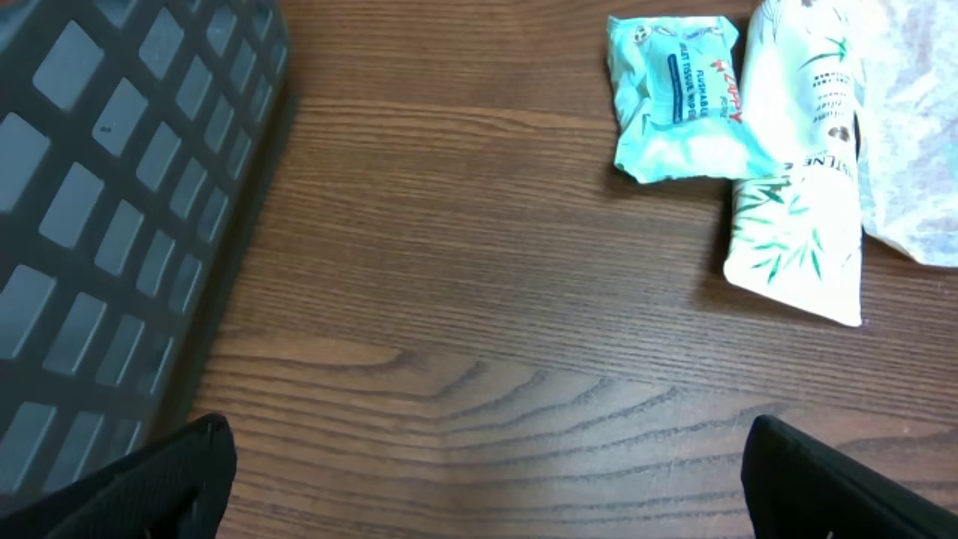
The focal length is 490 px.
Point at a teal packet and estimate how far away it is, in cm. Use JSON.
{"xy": [686, 139], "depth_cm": 24.9}
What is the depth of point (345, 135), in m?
0.312
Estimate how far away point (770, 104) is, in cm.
25.8
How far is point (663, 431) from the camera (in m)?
0.223
